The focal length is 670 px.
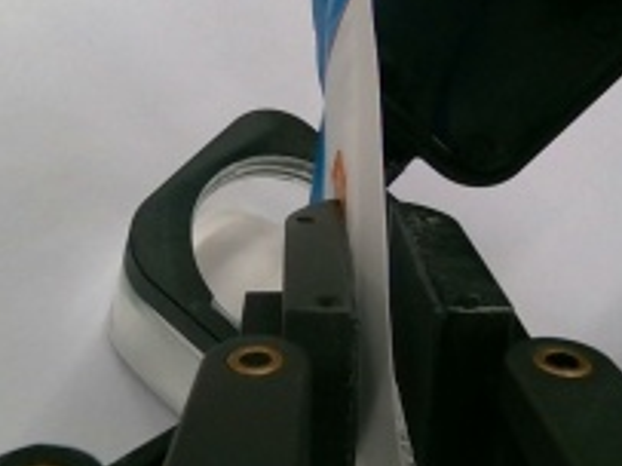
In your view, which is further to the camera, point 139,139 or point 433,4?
point 139,139

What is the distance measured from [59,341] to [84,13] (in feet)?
0.502

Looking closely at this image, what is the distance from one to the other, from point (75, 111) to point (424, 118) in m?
0.152

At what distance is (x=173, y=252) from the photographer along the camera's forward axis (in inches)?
6.79

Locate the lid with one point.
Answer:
(500, 32)

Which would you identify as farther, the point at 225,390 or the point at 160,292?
the point at 160,292

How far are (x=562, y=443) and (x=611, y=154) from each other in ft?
1.173

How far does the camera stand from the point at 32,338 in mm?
229

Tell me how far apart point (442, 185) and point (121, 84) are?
157 millimetres

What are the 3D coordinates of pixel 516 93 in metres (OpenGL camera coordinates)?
(0.056, 0.038, -0.182)

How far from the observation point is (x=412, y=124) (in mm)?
202

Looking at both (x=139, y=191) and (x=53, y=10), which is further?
(x=53, y=10)

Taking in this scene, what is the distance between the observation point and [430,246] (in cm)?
9.6

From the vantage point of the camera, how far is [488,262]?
1.030ft

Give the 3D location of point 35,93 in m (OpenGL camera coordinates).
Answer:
(-0.113, 0.057, -0.272)

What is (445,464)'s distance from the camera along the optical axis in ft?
0.273

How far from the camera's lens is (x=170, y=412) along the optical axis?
0.766 ft

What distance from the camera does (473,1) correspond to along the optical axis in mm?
176
